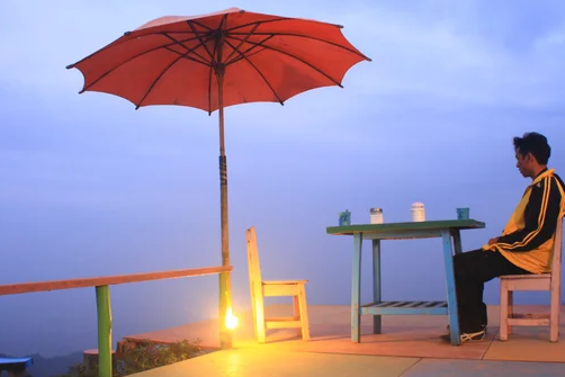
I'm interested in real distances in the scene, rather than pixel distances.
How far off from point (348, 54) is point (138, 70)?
1.78 m

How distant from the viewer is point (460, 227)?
4.82 m

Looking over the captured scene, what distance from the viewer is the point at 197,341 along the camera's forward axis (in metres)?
5.01

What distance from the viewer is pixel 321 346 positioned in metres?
4.68

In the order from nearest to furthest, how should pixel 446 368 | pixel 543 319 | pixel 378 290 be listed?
pixel 446 368 < pixel 543 319 < pixel 378 290

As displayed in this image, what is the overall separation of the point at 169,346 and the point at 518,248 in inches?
109

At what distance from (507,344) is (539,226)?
0.88 meters

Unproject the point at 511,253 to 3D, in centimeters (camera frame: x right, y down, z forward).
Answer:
(169, 48, 464)

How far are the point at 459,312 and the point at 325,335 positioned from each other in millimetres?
1168

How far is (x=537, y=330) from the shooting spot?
537 cm

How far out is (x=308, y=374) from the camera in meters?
3.60

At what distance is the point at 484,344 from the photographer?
450 cm

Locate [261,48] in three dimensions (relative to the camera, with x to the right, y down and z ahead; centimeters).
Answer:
(-18, -118, 534)

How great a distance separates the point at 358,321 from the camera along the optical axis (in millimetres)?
4795

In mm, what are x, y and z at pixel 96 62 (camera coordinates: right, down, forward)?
(-1421, -962, 4860)

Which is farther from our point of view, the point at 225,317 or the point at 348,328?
the point at 348,328

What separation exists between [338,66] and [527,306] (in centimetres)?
346

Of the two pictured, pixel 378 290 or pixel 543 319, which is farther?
pixel 378 290

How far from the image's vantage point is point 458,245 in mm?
5462

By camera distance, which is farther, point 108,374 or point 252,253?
point 252,253

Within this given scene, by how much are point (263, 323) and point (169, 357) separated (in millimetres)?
775

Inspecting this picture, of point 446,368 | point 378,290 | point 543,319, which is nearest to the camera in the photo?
point 446,368

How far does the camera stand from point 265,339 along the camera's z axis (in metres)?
4.95
